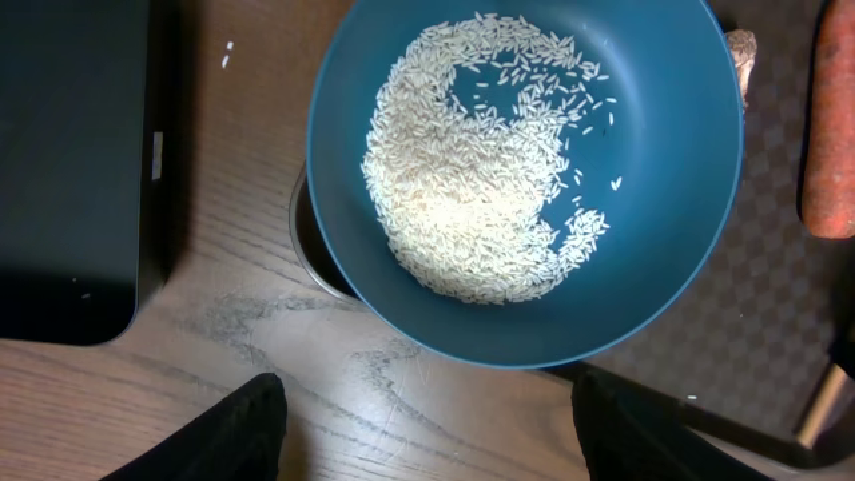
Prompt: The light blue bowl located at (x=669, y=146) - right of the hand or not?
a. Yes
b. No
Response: a.

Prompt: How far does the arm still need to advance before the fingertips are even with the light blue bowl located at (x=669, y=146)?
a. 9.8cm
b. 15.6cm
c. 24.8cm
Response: b.

